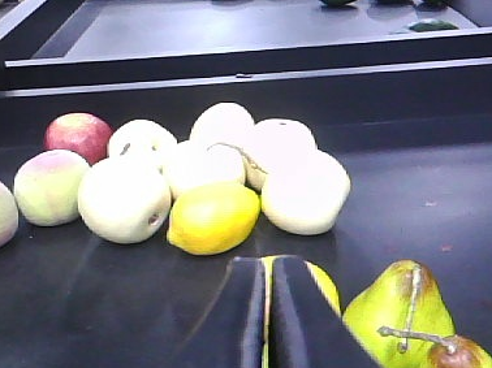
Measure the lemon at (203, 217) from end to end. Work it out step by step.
Actual size: about 8.1 cm
Opposite edges: (169, 217), (257, 217)
Apparent size = 257 - 169 = 88 px
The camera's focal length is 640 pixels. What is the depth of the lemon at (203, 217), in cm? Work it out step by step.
Distance = focal length * actual size / apparent size = 640 * 8.1 / 88 = 58.9 cm
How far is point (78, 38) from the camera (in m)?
1.29
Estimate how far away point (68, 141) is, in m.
0.72
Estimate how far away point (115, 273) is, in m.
0.59
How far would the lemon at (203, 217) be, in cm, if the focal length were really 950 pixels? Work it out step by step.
Distance = focal length * actual size / apparent size = 950 * 8.1 / 88 = 87.4 cm
